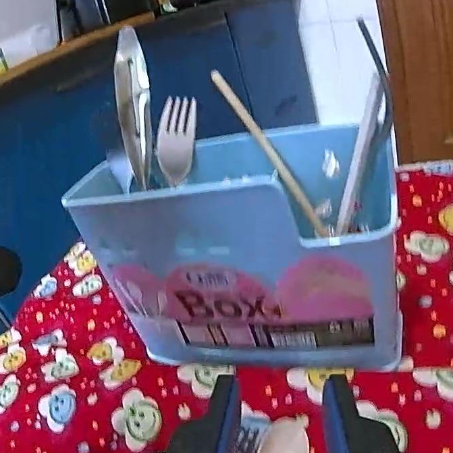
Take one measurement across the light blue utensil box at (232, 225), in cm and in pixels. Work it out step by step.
Real size ~ 14.5 cm
Opposite edges: (229, 363), (235, 135)
Size in the image = sqrt((235 - 229)**2 + (363 - 135)**2) = 228 px
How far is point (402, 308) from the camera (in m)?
0.292
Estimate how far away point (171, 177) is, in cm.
25.7
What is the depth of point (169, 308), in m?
0.251
